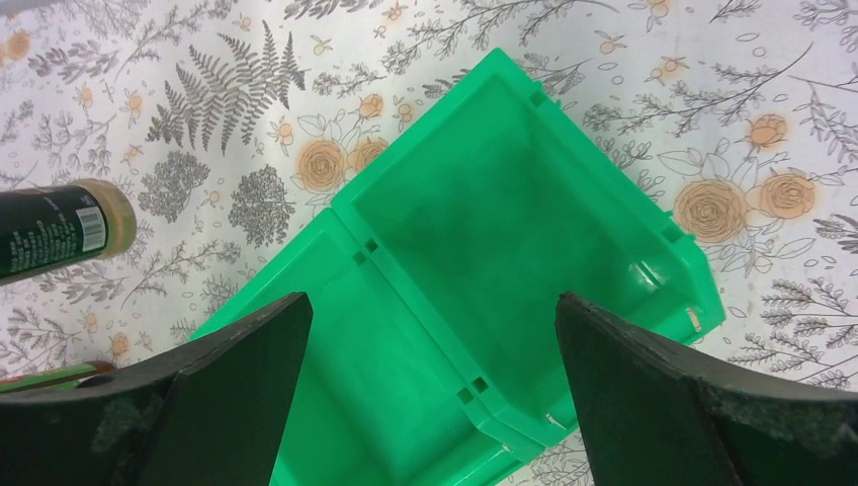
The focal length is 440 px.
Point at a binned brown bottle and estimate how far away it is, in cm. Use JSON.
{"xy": [67, 223], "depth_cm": 18.0}
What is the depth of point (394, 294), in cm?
22.7
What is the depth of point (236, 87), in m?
0.352
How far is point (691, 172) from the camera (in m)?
0.264
